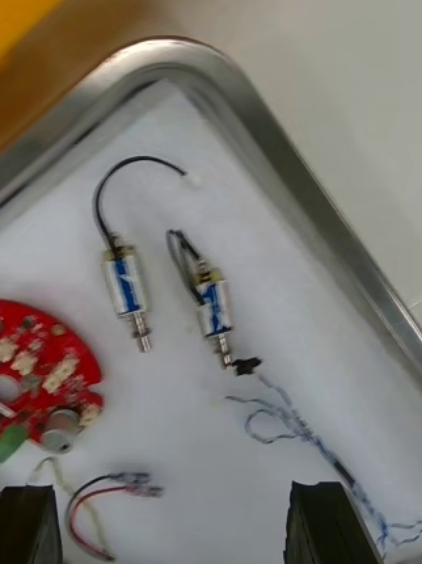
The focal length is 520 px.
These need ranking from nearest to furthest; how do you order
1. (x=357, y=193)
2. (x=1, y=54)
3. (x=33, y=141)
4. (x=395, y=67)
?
(x=1, y=54)
(x=33, y=141)
(x=395, y=67)
(x=357, y=193)

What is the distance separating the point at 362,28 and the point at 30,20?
144 millimetres

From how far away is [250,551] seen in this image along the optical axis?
324 mm

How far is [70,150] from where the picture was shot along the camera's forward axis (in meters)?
0.219

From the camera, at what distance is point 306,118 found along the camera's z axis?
23.2cm

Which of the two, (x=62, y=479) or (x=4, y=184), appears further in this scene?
(x=62, y=479)

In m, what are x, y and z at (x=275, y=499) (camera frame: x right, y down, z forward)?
(0.038, 0.127, 0.311)

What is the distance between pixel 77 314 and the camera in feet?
0.826

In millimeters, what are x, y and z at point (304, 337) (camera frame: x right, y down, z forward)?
(48, 29, 272)

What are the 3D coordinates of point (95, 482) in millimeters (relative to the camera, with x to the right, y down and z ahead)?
(-66, 113, 292)

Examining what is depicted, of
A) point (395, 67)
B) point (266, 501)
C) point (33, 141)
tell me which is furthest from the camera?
point (266, 501)

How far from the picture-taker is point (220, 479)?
0.301m

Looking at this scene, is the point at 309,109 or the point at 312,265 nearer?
the point at 309,109

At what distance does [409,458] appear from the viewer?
310 mm

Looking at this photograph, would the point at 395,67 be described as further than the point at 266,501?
No

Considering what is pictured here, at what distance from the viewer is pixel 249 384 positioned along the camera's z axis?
279 millimetres

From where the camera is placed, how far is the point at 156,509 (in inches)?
11.97

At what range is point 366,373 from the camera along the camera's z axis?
285 mm

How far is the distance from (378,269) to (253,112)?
0.090 meters

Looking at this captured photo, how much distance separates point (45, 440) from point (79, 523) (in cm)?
8.3

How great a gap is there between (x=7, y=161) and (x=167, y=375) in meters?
0.135

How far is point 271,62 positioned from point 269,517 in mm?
254

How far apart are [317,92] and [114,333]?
14.9cm
